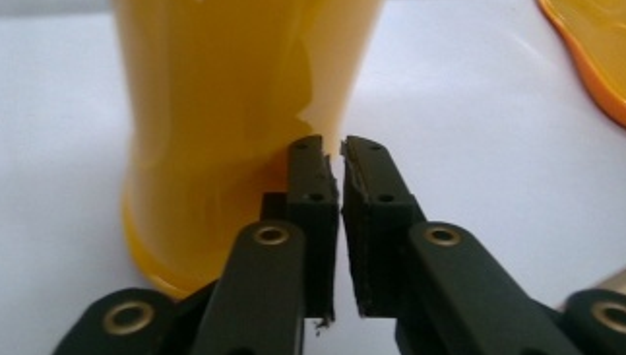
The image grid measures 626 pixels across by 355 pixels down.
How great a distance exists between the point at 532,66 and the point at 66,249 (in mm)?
298

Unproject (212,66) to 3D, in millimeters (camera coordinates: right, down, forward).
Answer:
(-26, -28, 108)

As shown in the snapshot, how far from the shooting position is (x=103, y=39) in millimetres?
211

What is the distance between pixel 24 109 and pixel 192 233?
10.5 centimetres

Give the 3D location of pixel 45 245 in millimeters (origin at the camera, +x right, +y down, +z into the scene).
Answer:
(-90, 23, 139)

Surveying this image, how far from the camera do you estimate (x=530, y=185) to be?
21.4 centimetres

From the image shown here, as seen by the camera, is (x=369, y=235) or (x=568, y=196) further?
(x=568, y=196)

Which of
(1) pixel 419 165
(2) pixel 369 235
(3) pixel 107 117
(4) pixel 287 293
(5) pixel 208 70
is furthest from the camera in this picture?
(1) pixel 419 165

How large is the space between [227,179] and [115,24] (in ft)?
0.511

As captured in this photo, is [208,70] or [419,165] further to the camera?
[419,165]

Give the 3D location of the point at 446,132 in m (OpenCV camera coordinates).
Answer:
(0.071, -0.024, 0.226)

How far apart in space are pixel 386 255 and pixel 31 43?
8.01 inches

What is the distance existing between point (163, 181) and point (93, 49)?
0.120 meters

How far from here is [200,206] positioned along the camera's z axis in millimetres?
122

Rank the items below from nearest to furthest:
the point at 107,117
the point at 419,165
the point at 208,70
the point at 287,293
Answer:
1. the point at 287,293
2. the point at 208,70
3. the point at 107,117
4. the point at 419,165

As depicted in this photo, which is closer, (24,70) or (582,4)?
(24,70)

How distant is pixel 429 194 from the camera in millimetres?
195

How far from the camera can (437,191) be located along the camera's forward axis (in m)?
0.197

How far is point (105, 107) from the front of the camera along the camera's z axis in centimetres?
18.3

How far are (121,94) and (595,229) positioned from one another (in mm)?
234

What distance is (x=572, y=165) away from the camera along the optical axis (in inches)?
9.14

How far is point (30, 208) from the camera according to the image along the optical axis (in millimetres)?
146

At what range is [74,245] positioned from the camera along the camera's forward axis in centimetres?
14.1
